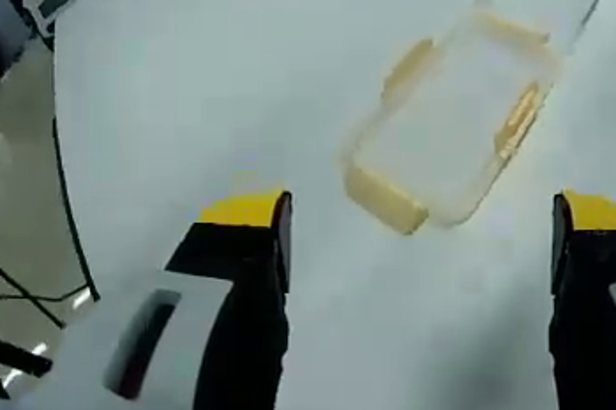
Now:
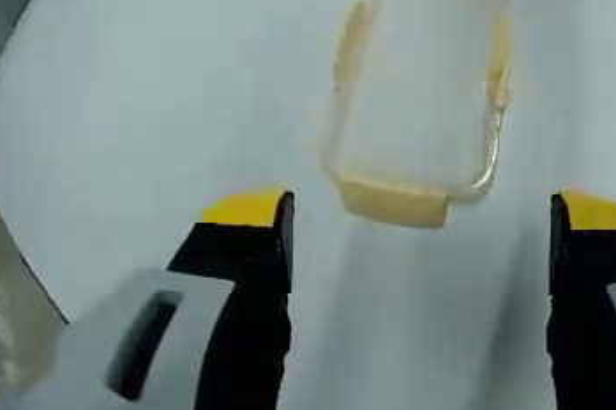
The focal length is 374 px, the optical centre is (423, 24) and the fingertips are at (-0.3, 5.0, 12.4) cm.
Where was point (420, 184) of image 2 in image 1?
[409, 191]
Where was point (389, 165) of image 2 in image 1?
[392, 172]
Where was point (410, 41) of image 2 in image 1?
[457, 84]
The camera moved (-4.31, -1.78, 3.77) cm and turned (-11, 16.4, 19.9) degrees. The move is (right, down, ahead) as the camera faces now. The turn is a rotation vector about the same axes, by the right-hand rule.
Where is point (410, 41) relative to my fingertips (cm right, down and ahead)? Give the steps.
Match in image 1: (457, 84)
Lens distortion: small
Without the rotation = (457, 84) rotated by (11, -16.4, -19.9) degrees = (357, 16)
Disparity in x = 357 - 410 = -53 px
Pixels from centre = 357 - 423 = -66 px
Depth = (focal length · move right - pixels from centre · move ahead) / disparity = (374 · (-4.31) - (-66) · 3.77) / (-53) = (-1611.94 - (-248.82)) / (-53) = -1363.12 / (-53) = 25.7 cm
Right of the camera = (x - centre x) · depth / focal length = (410 - 423) · 25.7 / 374 = -0.9 cm
Down from the camera = (y - centre y) · depth / focal length = (41 - 24) · 25.7 / 374 = 1.2 cm
From the fingertips = (right, down, depth) - fingertips = (-0.9, 1.2, 25.7) - (-0.3, 5.0, 12.4) = (-0.6, -3.8, 13.3) cm
Between the fingers? no
